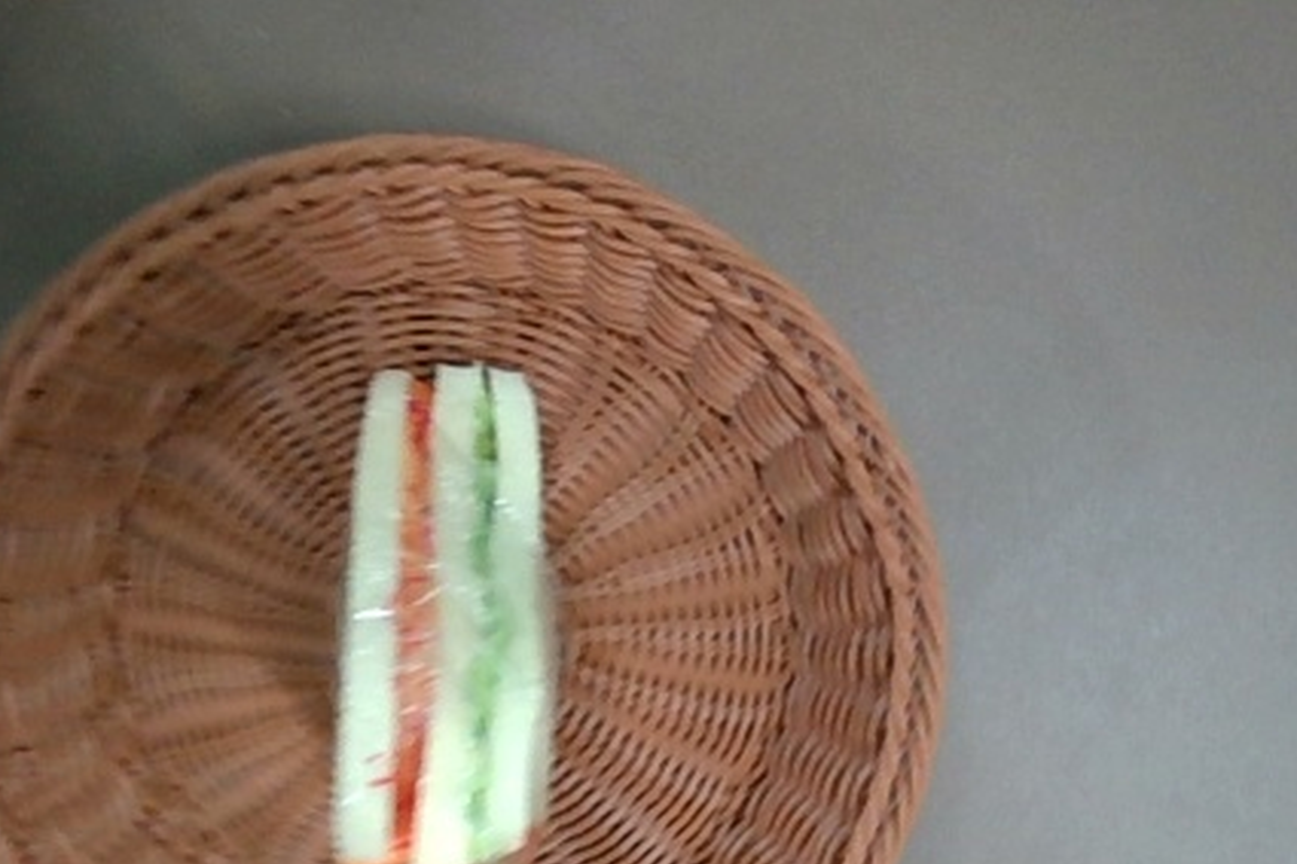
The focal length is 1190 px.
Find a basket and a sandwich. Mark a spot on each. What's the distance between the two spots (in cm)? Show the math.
Basket: pixel (706, 569), depth ≈ 37.7 cm
Sandwich: pixel (444, 642), depth ≈ 30.6 cm
Difference across the image ≈ 7.3 cm
Depth difference = 37.7 - 30.6 = 7.1 cm
Distance = √(difference across the image² + depth difference²) = √(7.3² + 7.1²) = 10.2 cm
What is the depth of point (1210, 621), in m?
0.389
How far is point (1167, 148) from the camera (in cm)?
36.8
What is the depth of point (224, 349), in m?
0.354
